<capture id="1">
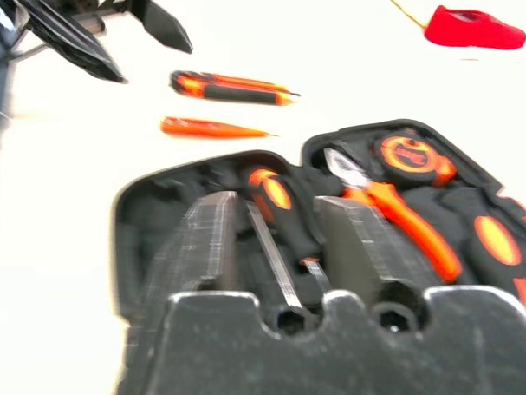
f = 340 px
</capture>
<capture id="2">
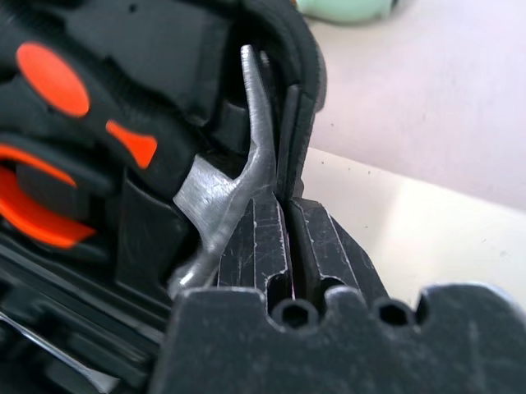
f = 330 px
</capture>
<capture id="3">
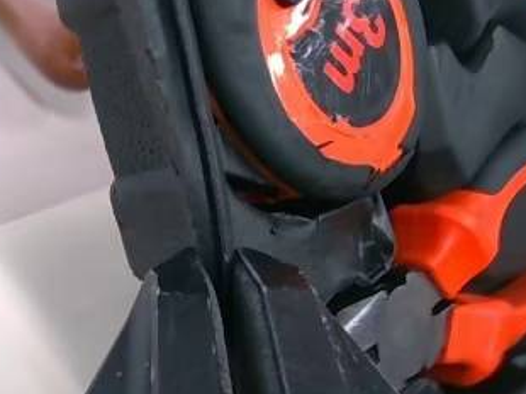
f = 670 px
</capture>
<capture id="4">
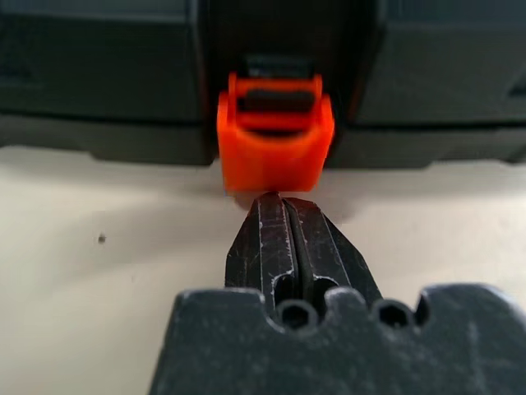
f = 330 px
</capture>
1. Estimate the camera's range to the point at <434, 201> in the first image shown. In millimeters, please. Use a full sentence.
The camera sees the point at <434, 201> in the first image shown at a depth of 263 mm.
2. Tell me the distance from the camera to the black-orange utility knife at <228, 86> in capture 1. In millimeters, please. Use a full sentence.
Along the camera's viewing axis, the black-orange utility knife at <228, 86> in capture 1 is 371 mm out.
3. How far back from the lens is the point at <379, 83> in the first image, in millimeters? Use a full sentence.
In camera coordinates, the point at <379, 83> in the first image has a depth of 417 mm.
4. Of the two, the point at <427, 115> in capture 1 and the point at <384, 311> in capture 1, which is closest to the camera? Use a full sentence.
The nearer to the camera, of the point at <427, 115> in capture 1 and the point at <384, 311> in capture 1, is the point at <384, 311> in capture 1.
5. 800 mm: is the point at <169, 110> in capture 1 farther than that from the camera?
No
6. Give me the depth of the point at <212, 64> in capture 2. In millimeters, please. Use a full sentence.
The depth of the point at <212, 64> in capture 2 is 104 mm.
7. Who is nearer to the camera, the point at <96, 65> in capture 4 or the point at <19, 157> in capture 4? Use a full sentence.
The point at <96, 65> in capture 4 and the point at <19, 157> in capture 4 differ in depth, and the closer of them is the point at <96, 65> in capture 4.
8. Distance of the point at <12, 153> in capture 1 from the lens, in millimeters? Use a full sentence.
The point at <12, 153> in capture 1 sits 299 mm from the camera.
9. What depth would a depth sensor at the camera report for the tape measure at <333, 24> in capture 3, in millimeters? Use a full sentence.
As far as I can tell, the tape measure at <333, 24> in capture 3 is 118 mm from the camera.
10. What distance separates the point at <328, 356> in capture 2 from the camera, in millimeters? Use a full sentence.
The depth of the point at <328, 356> in capture 2 is 44 mm.
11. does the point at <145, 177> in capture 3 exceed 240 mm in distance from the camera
No
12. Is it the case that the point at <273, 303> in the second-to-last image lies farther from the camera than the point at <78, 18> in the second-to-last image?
No
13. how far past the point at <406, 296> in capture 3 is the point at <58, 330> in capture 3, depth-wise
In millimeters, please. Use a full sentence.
Along the optical axis, the point at <58, 330> in capture 3 is offset behind the point at <406, 296> in capture 3 by 42 mm.
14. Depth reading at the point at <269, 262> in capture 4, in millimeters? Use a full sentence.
The point at <269, 262> in capture 4 appears at a camera distance of 63 mm.
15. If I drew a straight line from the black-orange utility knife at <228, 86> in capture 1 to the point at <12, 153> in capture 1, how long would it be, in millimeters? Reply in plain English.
Straight-line distance, the black-orange utility knife at <228, 86> in capture 1 to the point at <12, 153> in capture 1: 216 mm.
